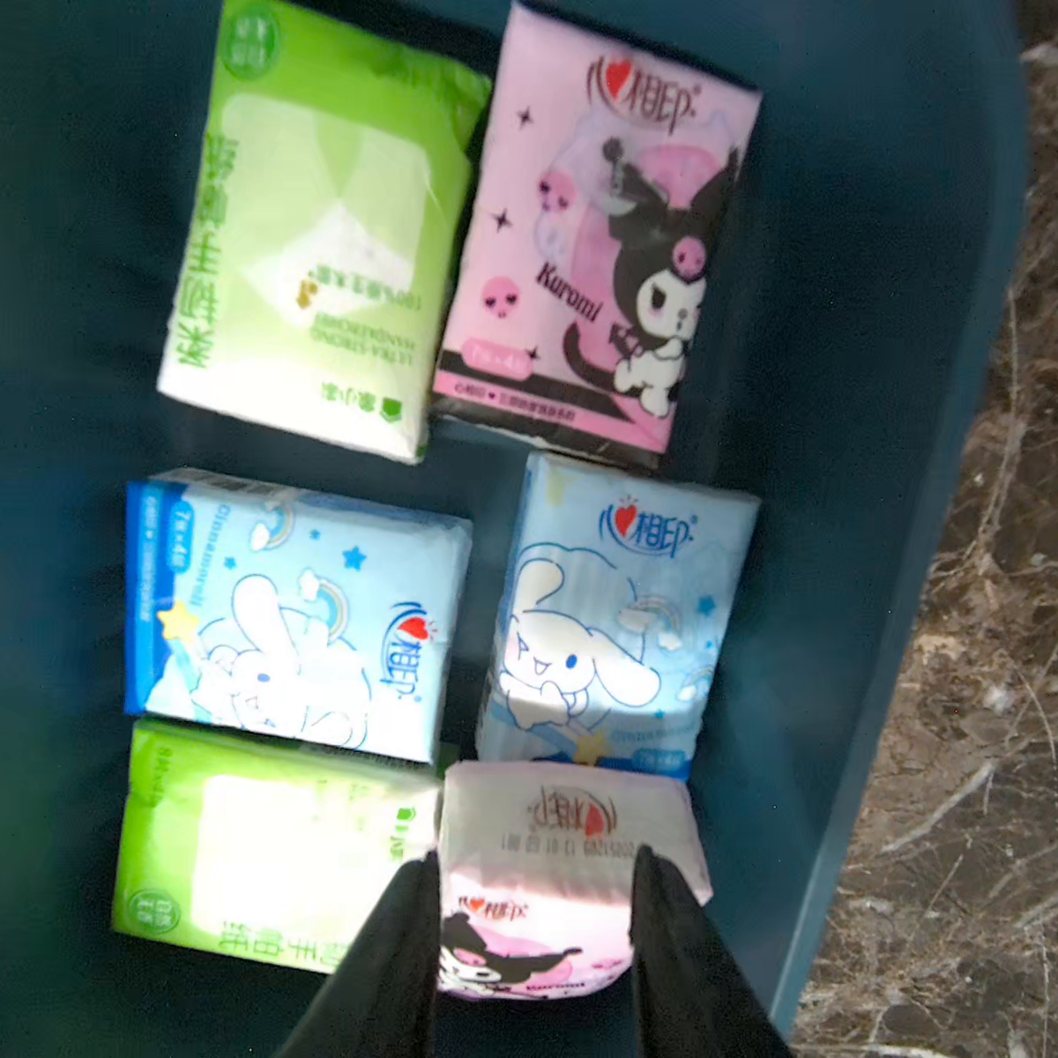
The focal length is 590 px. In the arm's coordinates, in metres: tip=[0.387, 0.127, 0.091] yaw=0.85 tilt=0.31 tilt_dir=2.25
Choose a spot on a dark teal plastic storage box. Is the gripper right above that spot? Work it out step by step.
Dark teal plastic storage box: pixel (34, 104)
Going straight down, the gripper lands at: (522, 755)
Gap right in the picture ≈ -0.081 m
Gap up in the picture ≈ 0.115 m
Picture right, in the arm's axes = (cos(yaw), sin(yaw)) = (cos(0.85), sin(0.85)) = (0.660, 0.751)
Picture up, in the arm's axes = (-sin(yaw), cos(yaw)) = (-0.751, 0.660)
Move = gap right * picture right + gap up * picture up = -0.081 * (0.660, 0.751) + 0.115 * (-0.751, 0.660) = (-0.140, 0.015) m
Goal = tip + move = (0.387, 0.127) + (-0.140, 0.015) = (0.247, 0.142) m
Length of the move = sqrt((-0.140)^2 + 0.015^2) = 0.141 m
Lined up (within 0.02 m)? 0.141 >= 0.02, so no
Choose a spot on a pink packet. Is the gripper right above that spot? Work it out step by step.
Pink packet: pixel (616, 137)
Going straight down, the gripper lands at: (522, 755)
Gap right in the picture ≈ 0.017 m
Gap up in the picture ≈ 0.119 m
Picture right, in the arm's axes = (cos(yaw), sin(yaw)) = (cos(0.85), sin(0.85)) = (0.660, 0.751)
Picture up, in the arm's axes = (-sin(yaw), cos(yaw)) = (-0.751, 0.660)
Move = gap right * picture right + gap up * picture up = 0.017 * (0.660, 0.751) + 0.119 * (-0.751, 0.660) = (-0.078, 0.091) m
Goal = tip + move = (0.387, 0.127) + (-0.078, 0.091) = (0.309, 0.218) m
Length of the move = sqrt((-0.078)^2 + 0.091^2) = 0.120 m
Lined up (within 0.02 m)? 0.120 >= 0.02, so no
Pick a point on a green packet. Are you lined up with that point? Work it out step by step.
Green packet: pixel (316, 273)
Going straight down, the gripper lands at: (522, 755)
Gap right in the picture ≈ -0.041 m
Gap up in the picture ≈ 0.095 m
Picture right, in the arm's axes = (cos(yaw), sin(yaw)) = (cos(0.85), sin(0.85)) = (0.660, 0.751)
Picture up, in the arm's axes = (-sin(yaw), cos(yaw)) = (-0.751, 0.660)
Move = gap right * picture right + gap up * picture up = -0.041 * (0.660, 0.751) + 0.095 * (-0.751, 0.660) = (-0.098, 0.032) m
Goal = tip + move = (0.387, 0.127) + (-0.098, 0.032) = (0.289, 0.159) m
Length of the move = sqrt((-0.098)^2 + 0.032^2) = 0.103 m
Lined up (within 0.02 m)? 0.103 >= 0.02, so no
